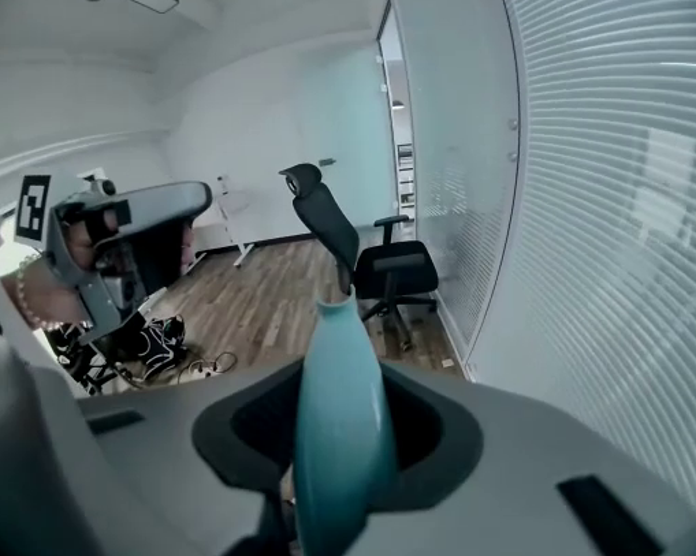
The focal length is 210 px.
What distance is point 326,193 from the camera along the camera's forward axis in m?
1.241

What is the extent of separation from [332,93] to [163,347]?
120.19 inches

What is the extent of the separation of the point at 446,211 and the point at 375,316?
91.4 centimetres

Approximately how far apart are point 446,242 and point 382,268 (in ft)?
1.718

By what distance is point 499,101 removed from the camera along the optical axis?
0.436 metres

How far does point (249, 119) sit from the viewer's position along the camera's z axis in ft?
6.493

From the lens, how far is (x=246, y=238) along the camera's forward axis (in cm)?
296.6

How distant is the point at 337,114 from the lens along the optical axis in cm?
197.8

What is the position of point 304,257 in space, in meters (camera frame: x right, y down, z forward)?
(-0.560, -0.259, 2.576)

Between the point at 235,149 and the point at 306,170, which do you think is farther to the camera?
the point at 235,149

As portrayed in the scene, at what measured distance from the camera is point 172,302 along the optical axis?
211.6 cm

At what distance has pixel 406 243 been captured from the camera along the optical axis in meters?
1.477

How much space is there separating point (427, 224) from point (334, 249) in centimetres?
85.5

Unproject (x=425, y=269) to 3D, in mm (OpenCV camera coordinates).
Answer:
(458, -44, 1162)

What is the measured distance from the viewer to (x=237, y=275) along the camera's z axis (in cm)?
245.0

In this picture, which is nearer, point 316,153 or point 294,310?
point 294,310

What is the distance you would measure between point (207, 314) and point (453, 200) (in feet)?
7.677

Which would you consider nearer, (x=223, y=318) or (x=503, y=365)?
(x=503, y=365)

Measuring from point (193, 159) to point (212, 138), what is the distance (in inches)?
17.65

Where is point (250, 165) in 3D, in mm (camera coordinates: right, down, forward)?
(-1295, -1467, 2330)

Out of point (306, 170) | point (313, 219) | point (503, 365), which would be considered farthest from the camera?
point (306, 170)

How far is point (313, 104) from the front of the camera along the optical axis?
190.7 centimetres

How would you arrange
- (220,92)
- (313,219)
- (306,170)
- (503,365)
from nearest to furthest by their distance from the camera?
(503,365), (313,219), (306,170), (220,92)
